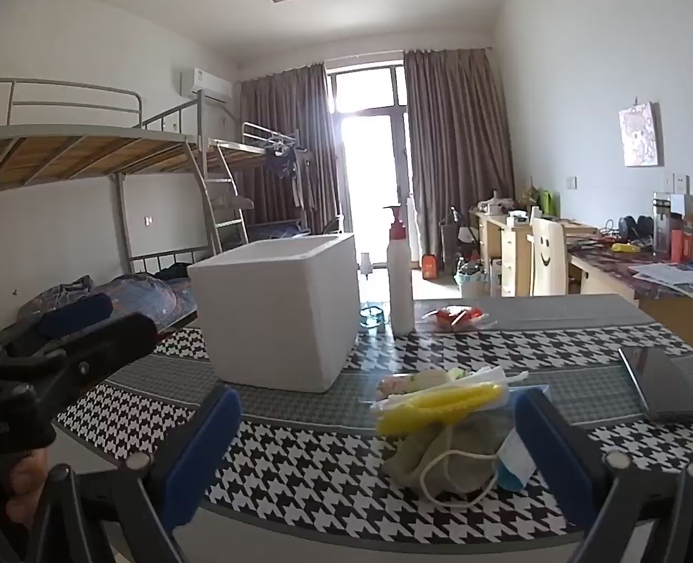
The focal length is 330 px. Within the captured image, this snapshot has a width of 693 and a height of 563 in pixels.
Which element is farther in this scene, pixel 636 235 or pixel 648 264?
pixel 636 235

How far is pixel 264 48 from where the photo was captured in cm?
337.4

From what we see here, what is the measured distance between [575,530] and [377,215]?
13.158 feet

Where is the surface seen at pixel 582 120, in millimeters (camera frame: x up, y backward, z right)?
(1038, -1505, 1435)

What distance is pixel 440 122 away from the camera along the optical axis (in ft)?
11.125

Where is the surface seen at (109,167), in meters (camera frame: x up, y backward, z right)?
(0.846, -1.889, -1.771)

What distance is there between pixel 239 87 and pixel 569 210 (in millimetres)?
4113

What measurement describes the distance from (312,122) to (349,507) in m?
4.093

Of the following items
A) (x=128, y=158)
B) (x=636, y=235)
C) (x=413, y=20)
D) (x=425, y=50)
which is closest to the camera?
(x=636, y=235)

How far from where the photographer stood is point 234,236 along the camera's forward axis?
11.529 ft

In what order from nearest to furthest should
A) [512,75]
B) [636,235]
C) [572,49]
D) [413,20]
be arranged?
[636,235] → [572,49] → [512,75] → [413,20]

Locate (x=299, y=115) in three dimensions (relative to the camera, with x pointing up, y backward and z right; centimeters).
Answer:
(204.2, -371.0, -61.7)

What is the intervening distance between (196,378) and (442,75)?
4.008m

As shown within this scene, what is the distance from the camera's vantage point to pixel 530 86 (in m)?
2.247

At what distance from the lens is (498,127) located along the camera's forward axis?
3.233m

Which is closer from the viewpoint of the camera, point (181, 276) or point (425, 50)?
point (181, 276)

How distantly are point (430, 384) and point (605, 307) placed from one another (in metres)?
0.444

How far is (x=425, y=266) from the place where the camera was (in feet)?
11.394

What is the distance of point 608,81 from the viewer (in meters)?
1.089

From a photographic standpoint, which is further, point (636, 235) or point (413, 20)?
point (413, 20)

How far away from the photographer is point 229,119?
148.19 inches

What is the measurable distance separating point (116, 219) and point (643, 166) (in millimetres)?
3436

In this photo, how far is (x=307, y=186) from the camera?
3812 millimetres
